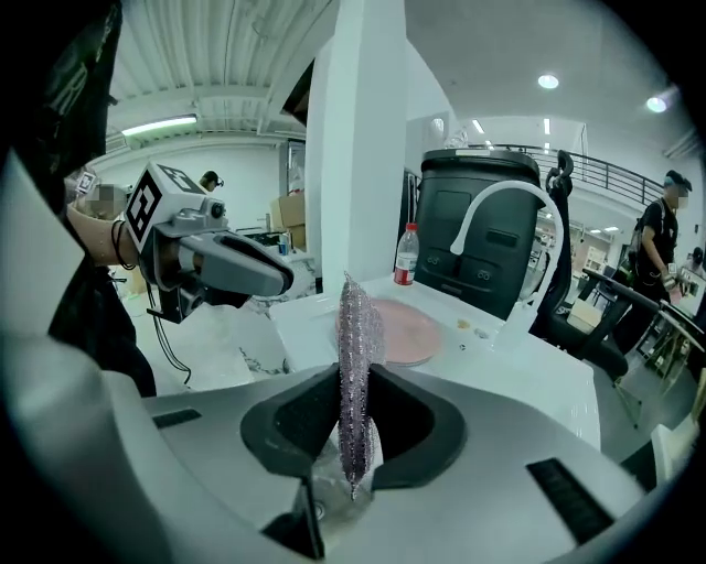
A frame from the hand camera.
Kindly provide the distance between the plate at (417, 329) and point (431, 299). [mm]
147
Point (484, 331) — depth in mm?
364
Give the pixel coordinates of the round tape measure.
Round tape measure not found
